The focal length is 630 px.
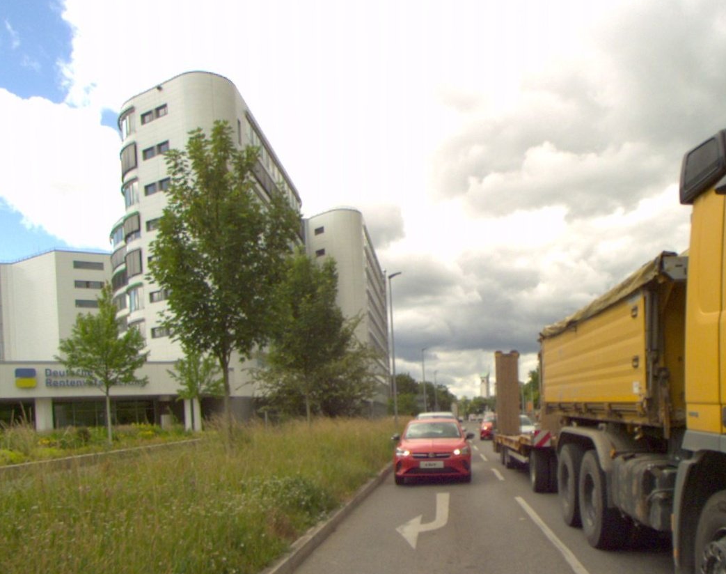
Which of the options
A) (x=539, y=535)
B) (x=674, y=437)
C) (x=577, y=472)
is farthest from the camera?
(x=539, y=535)

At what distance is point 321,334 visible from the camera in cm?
2142

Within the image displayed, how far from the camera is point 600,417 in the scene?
5741mm

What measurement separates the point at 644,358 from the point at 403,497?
8383mm

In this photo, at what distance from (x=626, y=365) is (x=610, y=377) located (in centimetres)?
44

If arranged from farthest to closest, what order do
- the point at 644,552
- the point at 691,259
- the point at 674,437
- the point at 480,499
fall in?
the point at 480,499 → the point at 644,552 → the point at 674,437 → the point at 691,259

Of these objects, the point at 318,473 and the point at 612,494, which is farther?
the point at 318,473

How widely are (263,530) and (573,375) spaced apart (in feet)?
12.5

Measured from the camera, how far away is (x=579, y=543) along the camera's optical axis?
7.11m

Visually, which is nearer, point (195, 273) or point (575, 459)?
point (575, 459)

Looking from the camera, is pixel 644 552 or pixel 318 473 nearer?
pixel 644 552

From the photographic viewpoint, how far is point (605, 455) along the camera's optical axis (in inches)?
248

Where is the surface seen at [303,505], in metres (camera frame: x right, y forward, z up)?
(-0.82, 8.43, -2.97)

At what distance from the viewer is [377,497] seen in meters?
12.3

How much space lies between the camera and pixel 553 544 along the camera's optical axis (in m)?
7.08

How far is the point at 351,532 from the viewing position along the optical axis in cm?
849

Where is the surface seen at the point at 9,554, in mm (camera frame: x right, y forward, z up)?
(-2612, 4698, -1981)

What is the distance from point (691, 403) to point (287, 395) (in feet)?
88.6

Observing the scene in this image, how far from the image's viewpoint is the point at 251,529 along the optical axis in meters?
6.38

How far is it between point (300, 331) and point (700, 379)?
687 inches

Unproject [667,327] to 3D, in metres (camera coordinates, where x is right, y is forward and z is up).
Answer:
(2.42, 4.84, -0.30)

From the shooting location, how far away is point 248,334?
1281 centimetres

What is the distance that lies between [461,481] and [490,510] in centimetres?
456
